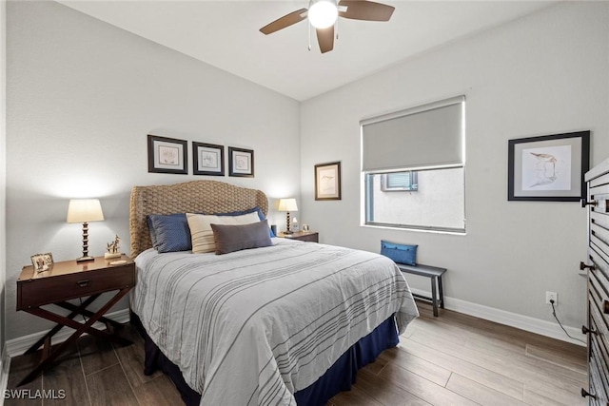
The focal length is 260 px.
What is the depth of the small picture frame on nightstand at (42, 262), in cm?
193.3
